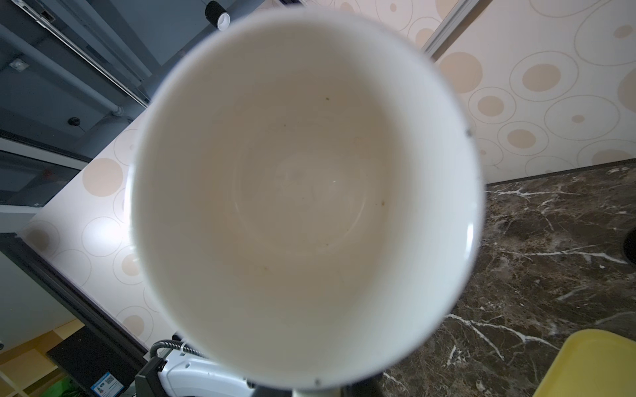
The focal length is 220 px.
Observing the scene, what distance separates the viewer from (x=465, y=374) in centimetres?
39.3

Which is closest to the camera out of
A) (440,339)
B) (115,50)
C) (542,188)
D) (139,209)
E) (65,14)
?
(139,209)

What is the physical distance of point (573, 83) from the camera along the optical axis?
0.423m

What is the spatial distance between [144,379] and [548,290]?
2.065 feet

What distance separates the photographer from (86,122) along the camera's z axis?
7.108 ft

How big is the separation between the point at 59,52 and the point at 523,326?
8.582ft

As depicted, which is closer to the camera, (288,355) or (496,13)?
(288,355)

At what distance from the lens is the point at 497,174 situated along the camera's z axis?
2.274 feet

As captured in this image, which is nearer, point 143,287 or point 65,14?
point 143,287

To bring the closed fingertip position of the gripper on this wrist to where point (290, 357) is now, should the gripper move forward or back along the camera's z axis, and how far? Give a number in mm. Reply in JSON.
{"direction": "back", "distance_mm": 34}

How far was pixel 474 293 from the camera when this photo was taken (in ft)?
1.598

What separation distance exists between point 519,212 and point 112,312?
3.560 feet

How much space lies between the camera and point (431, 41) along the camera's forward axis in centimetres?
52.5

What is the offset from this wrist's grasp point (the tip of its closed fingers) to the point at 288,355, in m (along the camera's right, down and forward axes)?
(-0.007, -0.010, -0.034)

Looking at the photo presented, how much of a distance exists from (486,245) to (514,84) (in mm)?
352

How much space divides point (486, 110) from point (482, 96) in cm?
4.2

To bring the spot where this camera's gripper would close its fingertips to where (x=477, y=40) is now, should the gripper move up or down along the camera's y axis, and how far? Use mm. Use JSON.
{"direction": "up", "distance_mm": 368}

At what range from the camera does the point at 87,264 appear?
0.608 metres

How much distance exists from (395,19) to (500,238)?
1.884 ft

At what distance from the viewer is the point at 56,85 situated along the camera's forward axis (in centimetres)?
186.6

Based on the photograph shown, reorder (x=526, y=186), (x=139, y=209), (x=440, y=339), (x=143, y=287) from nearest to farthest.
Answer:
(x=139, y=209) < (x=440, y=339) < (x=526, y=186) < (x=143, y=287)

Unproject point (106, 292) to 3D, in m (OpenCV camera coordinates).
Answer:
(-0.580, 0.248, 0.608)

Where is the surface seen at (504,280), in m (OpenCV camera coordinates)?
(0.383, 0.161, 0.453)

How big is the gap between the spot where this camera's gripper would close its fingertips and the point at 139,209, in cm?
7.5

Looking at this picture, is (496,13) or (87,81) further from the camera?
(87,81)

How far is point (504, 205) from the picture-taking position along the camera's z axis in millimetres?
591

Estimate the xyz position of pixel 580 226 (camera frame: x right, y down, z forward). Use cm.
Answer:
(48.4, 5.2, 40.8)
